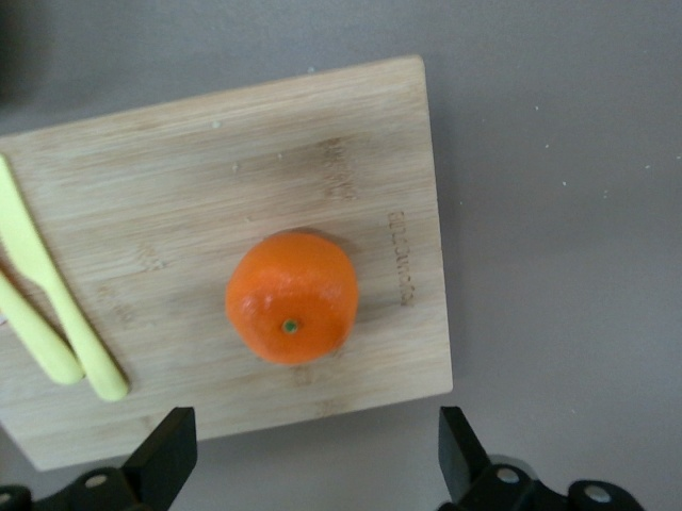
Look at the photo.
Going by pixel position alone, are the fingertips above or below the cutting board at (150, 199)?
below
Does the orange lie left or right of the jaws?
left
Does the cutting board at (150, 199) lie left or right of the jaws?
left
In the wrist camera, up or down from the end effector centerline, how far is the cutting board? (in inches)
up: 3.6
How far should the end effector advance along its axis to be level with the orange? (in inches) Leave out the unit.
1.8
